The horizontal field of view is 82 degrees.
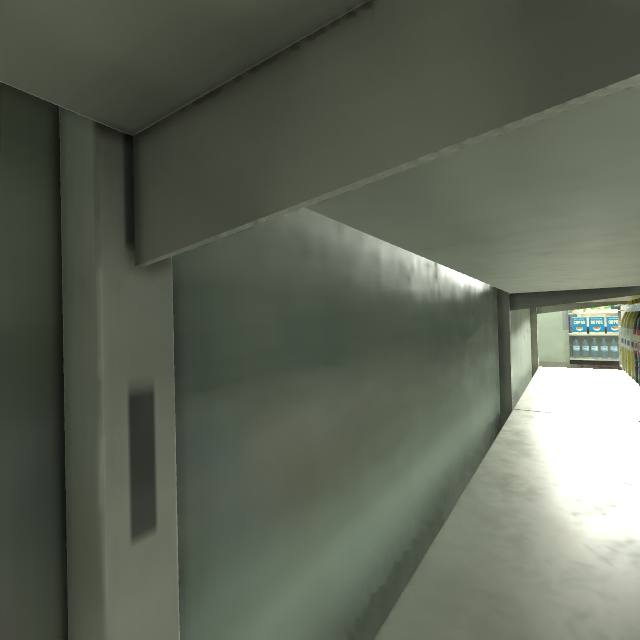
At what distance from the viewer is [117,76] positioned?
0.104 m

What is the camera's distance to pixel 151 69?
10.1 centimetres

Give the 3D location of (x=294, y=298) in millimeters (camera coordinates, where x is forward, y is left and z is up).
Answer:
(267, 19, 16)

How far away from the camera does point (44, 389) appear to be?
0.139 metres

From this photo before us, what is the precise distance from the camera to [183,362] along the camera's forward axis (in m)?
0.189

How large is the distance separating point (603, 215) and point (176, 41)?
0.947 feet

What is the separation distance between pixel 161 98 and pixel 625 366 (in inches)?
78.96

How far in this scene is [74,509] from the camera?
13.8 cm

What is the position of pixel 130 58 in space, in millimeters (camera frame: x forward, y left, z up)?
(97, 50, 69)

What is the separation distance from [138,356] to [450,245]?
0.297 metres

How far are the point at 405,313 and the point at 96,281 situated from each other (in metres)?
0.368

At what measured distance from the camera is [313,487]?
28.0cm

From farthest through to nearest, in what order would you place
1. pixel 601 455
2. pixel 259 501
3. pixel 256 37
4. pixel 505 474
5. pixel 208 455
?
1. pixel 601 455
2. pixel 505 474
3. pixel 259 501
4. pixel 208 455
5. pixel 256 37

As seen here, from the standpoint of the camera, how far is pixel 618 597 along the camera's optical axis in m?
0.326

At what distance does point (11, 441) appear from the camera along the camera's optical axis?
0.130 meters

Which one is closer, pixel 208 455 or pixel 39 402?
pixel 39 402

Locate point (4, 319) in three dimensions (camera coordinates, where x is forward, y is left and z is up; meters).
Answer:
(0.129, 0.112, 0.000)

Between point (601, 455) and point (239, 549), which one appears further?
point (601, 455)

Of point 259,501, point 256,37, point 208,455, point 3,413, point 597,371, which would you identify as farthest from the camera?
point 597,371

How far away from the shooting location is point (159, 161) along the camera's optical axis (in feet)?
0.423

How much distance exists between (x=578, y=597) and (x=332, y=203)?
0.404m

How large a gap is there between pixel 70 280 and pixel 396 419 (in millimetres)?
355
